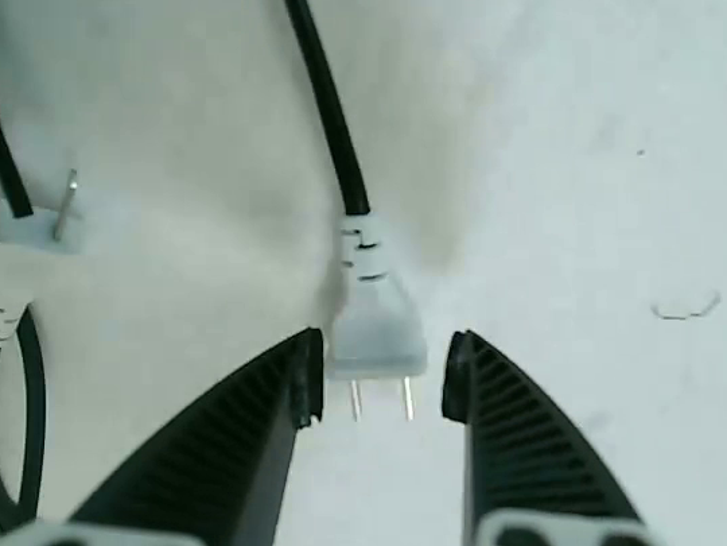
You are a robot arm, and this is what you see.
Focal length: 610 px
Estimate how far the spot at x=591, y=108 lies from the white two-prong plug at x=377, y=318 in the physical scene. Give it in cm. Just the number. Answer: 6
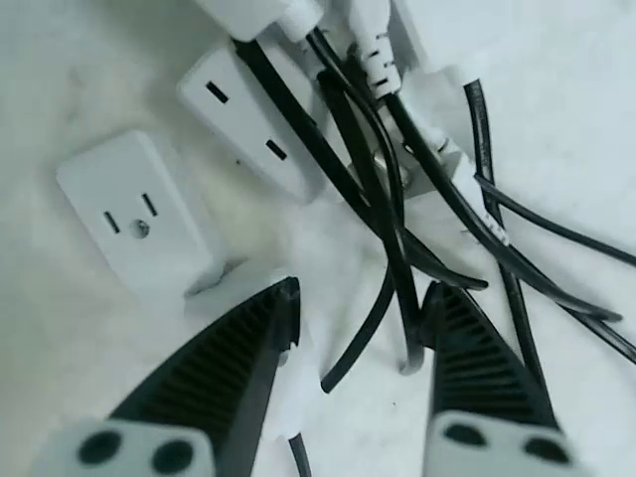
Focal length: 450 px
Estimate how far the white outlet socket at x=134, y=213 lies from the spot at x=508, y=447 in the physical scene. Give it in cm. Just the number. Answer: 11
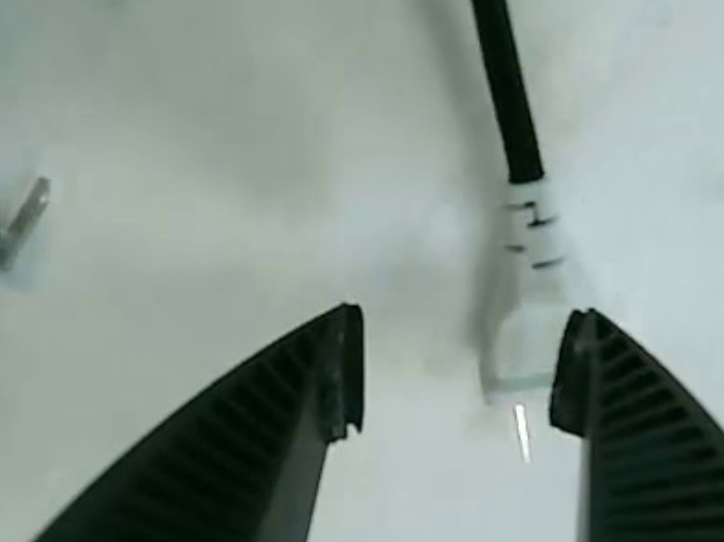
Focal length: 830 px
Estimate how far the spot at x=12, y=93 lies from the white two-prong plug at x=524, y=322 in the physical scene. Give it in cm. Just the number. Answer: 9
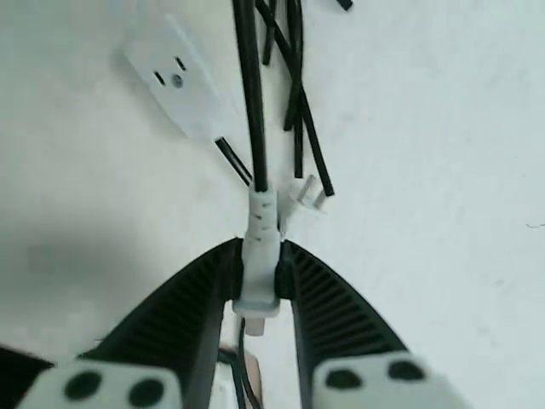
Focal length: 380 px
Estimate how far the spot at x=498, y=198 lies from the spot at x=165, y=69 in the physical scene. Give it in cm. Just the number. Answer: 20
